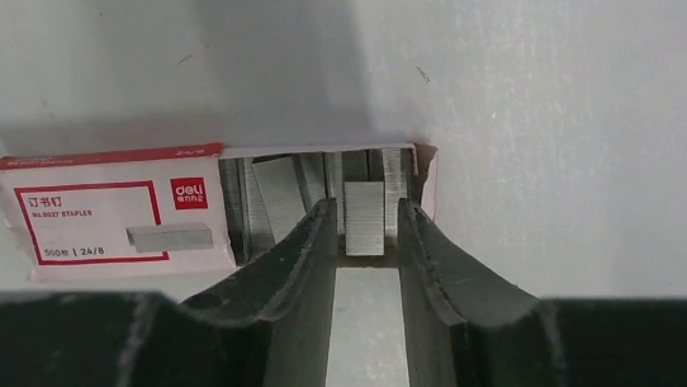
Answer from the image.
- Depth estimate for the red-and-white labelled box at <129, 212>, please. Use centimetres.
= 14.5
